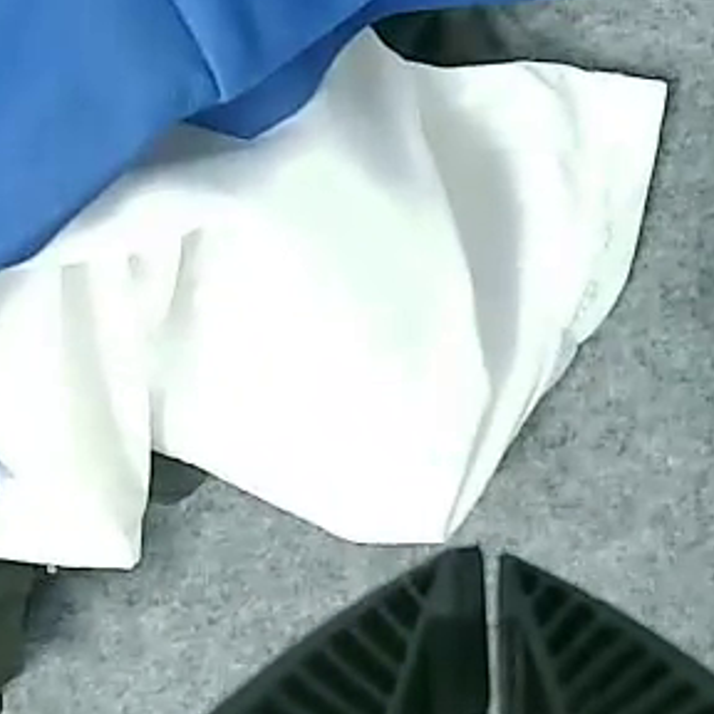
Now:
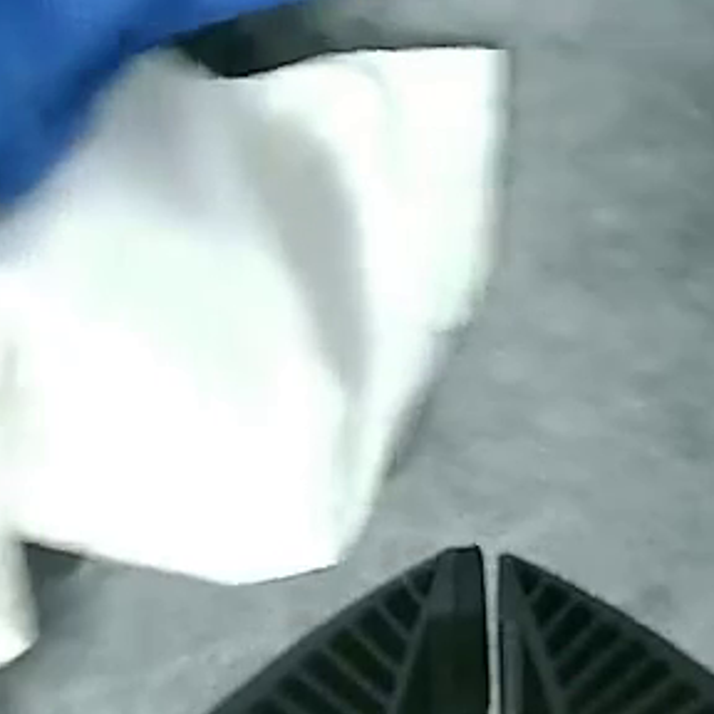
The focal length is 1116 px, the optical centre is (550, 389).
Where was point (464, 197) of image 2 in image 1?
[618, 218]
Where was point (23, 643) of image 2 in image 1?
[133, 555]
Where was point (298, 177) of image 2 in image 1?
[476, 169]
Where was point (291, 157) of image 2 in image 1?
[472, 150]
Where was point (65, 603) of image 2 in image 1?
[158, 532]
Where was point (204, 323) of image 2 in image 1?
[379, 285]
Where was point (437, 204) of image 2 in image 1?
[593, 220]
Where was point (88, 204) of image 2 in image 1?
[303, 154]
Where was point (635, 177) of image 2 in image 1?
out of view
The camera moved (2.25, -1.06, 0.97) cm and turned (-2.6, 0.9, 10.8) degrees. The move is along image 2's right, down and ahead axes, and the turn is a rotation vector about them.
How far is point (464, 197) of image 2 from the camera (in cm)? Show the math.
Same point in image 1: (618, 218)
Lens distortion: small
Without the rotation = (618, 218) rotated by (2.6, -0.9, -10.8) degrees = (563, 158)
Shift in x = 563 - 464 = 99 px
Pixels from centre = 563 - 550 = 13 px
Depth = (focal length * move right - pixels from centre * move ahead) / shift = (1116 * 2.25 - 13 * 0.97) / 99 = (2511 - 12.61) / 99 = 2498.39 / 99 = 25.2 cm
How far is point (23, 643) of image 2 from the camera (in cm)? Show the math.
Same point in image 1: (133, 555)
Lens distortion: small
Without the rotation = (133, 555) rotated by (2.6, -0.9, -10.8) degrees = (150, 581)
Shift in x = 150 - 23 = 127 px
Pixels from centre = 150 - 550 = -400 px
Depth = (focal length * move right - pixels from centre * move ahead) / shift = (1116 * 2.25 - (-400) * 0.97) / 127 = (2511 - (-388)) / 127 = 2899 / 127 = 22.8 cm
